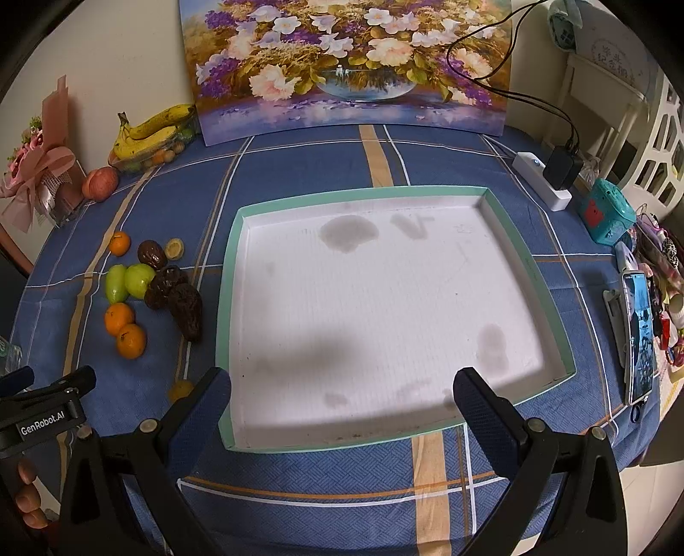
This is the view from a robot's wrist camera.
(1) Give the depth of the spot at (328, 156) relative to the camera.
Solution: 334 mm
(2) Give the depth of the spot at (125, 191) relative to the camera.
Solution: 360 mm
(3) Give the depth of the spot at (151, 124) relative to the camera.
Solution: 335 mm
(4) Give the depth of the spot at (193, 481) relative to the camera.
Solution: 150 mm
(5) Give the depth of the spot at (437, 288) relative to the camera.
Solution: 230 mm
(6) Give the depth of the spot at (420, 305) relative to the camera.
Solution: 222 mm
